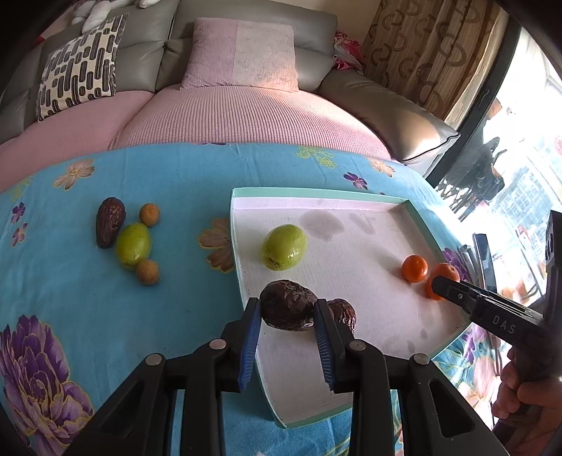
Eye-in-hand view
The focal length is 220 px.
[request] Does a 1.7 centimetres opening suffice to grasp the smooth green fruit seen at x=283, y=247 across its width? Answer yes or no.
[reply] no
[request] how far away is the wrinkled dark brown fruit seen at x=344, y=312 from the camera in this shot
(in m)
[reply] That's 0.168 metres.
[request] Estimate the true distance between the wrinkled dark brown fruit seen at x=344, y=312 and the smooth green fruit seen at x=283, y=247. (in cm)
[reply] It's about 7.6 centimetres.
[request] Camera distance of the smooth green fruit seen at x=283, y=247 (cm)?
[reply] About 18.9 centimetres from the camera.
